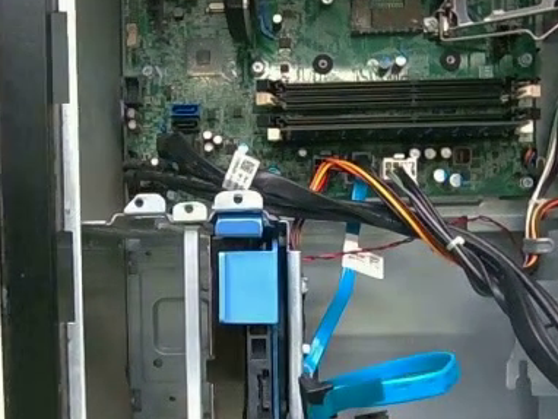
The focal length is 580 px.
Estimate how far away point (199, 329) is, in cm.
21.5
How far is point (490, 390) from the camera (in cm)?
36.1
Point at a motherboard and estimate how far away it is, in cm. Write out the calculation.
Position in the image: (285, 41)
Opposite edges: (124, 59), (536, 59)
Apparent size = 536 - 124 = 412 px
Actual size: about 24.3 cm
Depth = focal length * actual size / apparent size = 580 * 24.3 / 412 = 34.2 cm
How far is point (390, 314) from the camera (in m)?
0.364
